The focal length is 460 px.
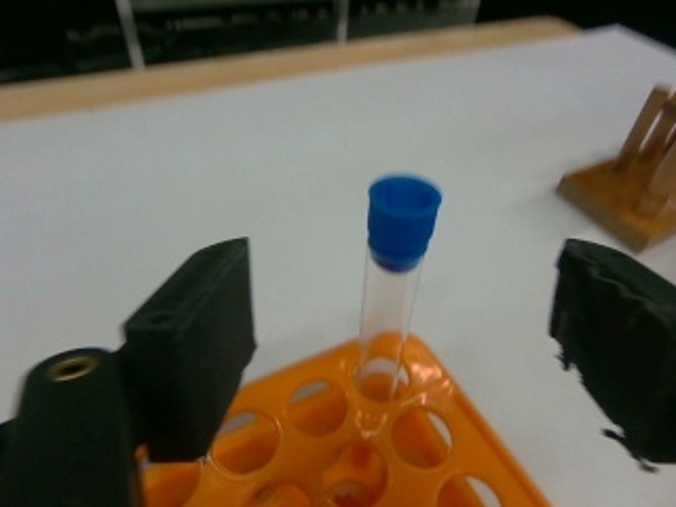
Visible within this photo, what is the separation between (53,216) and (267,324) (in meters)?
0.141

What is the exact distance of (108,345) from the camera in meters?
0.205

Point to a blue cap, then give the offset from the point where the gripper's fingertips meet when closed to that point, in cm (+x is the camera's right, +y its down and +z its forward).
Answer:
[402,222], offset (-0.1, -1.4, -1.4)

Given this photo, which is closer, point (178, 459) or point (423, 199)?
point (178, 459)

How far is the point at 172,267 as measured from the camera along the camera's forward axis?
0.239m

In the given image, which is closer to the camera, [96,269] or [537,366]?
[537,366]

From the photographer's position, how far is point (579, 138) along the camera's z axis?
0.359 m

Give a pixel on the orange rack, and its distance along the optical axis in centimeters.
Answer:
(461,421), 13.7 centimeters

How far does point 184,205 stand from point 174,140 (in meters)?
0.072

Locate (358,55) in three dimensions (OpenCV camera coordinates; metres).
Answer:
(0.022, -0.210, 0.486)

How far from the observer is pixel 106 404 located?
6.0cm

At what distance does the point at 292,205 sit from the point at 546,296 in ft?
0.501

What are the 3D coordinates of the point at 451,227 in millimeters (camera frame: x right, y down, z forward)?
(68, -16, 274)

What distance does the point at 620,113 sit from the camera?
395 millimetres

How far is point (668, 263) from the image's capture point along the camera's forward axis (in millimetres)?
263

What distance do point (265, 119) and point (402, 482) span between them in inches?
11.23

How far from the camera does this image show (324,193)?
289 mm

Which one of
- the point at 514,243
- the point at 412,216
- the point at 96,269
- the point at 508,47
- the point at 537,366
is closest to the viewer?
the point at 412,216

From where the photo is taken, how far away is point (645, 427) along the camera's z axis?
0.067 metres
